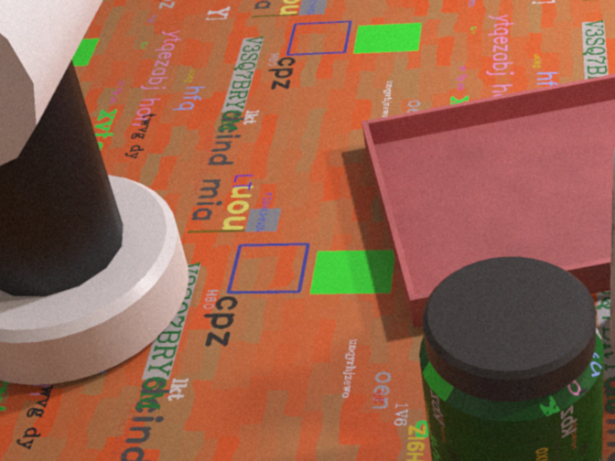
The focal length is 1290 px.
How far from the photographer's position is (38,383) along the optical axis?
1.897ft

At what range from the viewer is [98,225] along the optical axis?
22.53 inches

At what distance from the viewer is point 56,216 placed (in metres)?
0.551

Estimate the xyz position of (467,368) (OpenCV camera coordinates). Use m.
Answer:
(0.053, 0.046, 0.426)

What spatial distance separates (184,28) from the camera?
31.48 inches

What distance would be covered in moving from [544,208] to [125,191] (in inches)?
7.98

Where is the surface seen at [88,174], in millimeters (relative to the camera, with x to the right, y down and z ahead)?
(-95, -24, 558)

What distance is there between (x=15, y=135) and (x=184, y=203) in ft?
0.596

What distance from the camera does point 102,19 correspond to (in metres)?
0.822

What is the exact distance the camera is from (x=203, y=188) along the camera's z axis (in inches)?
26.59

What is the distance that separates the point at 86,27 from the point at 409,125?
0.202 meters

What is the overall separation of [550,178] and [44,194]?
0.820ft

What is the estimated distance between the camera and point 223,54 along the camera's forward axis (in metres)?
0.771

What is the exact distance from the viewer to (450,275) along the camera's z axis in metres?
0.459

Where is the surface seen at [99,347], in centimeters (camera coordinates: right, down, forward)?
(-9.2, 5.2, 57.0)

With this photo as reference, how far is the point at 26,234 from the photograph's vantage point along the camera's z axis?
55.2 cm
